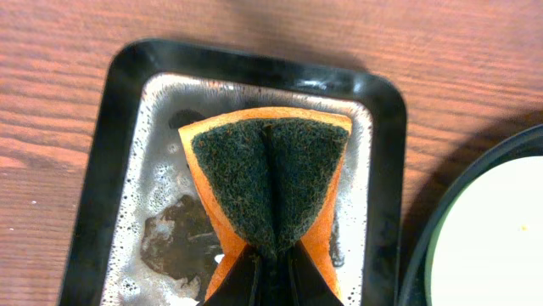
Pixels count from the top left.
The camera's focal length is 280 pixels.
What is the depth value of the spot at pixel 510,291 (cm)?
20.6 cm.
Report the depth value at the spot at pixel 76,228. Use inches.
5.8 in.
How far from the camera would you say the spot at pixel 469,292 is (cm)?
20.3 cm.
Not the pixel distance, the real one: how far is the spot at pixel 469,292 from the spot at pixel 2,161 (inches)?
13.6 in.
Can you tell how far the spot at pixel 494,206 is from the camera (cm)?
21.1 cm.
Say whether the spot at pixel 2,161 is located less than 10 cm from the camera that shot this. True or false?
False.
